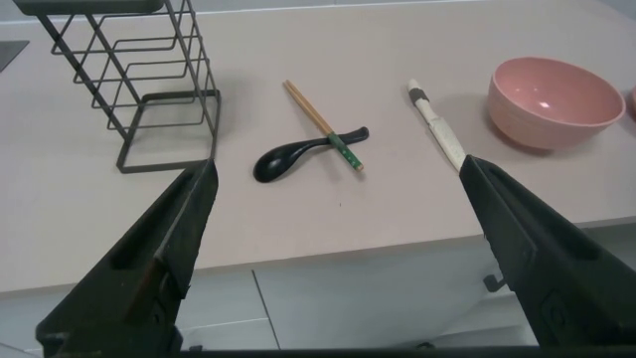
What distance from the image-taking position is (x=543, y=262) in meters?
0.081

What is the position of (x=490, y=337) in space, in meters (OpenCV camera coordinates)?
(0.542, 0.490, 1.008)

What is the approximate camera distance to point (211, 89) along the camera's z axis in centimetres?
50.7

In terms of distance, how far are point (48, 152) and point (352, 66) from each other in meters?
0.471

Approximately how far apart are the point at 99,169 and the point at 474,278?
1.881 ft

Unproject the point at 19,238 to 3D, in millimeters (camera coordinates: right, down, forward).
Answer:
(-318, 60, 338)

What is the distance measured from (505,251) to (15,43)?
854 mm

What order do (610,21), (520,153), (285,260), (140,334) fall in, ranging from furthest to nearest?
(610,21), (520,153), (285,260), (140,334)

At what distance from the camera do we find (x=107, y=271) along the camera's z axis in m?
0.075

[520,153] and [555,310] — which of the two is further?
[520,153]

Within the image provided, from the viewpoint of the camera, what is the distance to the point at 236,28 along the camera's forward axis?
2.125 feet

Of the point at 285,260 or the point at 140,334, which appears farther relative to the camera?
the point at 285,260

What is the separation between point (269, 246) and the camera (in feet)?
1.102

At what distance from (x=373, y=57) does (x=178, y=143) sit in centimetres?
37.7

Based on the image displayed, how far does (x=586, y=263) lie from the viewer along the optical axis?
7.5cm

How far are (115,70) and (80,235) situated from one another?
321mm

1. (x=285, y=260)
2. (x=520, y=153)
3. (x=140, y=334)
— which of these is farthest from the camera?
(x=520, y=153)

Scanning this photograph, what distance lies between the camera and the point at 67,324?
6.4 cm

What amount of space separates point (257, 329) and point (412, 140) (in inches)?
16.49

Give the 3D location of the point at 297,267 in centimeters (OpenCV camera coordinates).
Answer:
(-2.2, 8.8, 33.5)

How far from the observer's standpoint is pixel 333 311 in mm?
550

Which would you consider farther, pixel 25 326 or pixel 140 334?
pixel 25 326

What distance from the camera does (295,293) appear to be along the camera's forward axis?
1.472 ft
